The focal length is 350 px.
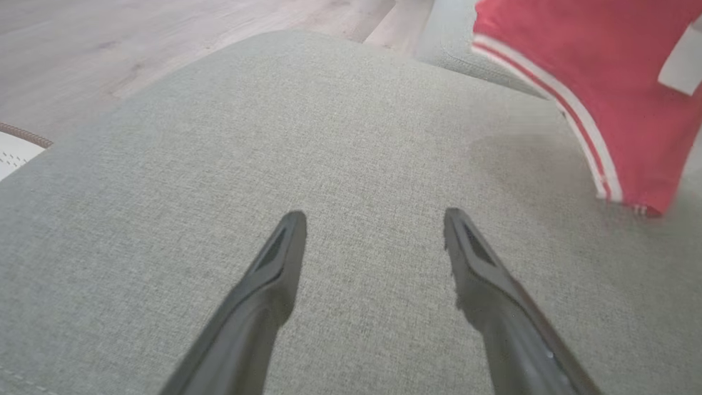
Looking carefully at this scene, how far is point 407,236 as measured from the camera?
21.7cm

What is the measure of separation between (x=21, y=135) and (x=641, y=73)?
29.52 inches

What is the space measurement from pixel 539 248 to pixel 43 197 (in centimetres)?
31.1

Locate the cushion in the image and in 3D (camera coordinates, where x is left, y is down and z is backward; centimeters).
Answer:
(344, 132), at (0.5, -5.3, -28.3)

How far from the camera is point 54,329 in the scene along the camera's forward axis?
6.52 inches

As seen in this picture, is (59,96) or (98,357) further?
(59,96)

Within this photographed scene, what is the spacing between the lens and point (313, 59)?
1.290ft

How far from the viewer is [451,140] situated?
0.976ft

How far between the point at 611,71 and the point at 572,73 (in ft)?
0.078

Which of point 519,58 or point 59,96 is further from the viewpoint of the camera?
point 59,96

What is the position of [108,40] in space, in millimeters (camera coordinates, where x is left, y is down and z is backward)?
(755, -492, -1097)

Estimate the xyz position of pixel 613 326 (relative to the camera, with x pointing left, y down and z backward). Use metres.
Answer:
(-0.153, 0.076, -0.192)

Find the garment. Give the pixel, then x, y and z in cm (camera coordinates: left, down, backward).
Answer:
[601,39], at (-16.2, -10.2, -20.9)

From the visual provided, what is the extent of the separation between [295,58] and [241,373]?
1.240 feet

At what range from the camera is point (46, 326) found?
16.6 centimetres

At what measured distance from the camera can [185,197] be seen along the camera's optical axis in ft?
0.719

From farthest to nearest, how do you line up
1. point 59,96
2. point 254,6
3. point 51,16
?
1. point 254,6
2. point 51,16
3. point 59,96

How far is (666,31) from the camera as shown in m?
0.185

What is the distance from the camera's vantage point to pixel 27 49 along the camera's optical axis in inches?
38.65
